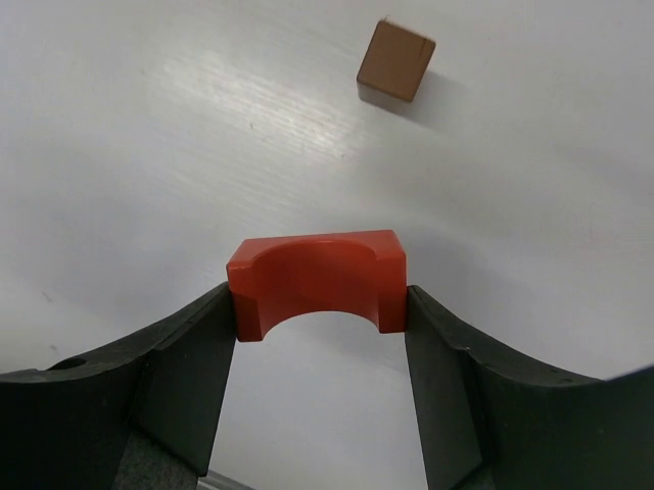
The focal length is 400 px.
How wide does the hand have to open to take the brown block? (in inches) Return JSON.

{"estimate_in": 1.1}

